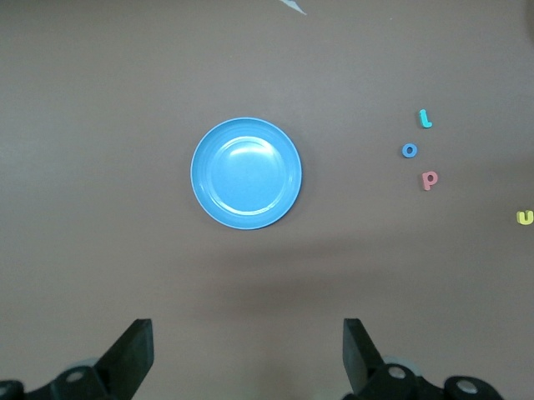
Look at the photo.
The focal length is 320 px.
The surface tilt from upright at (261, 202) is 87°.
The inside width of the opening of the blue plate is 0.185 meters.
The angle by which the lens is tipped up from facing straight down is 7°.
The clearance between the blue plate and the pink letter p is 0.212 meters.
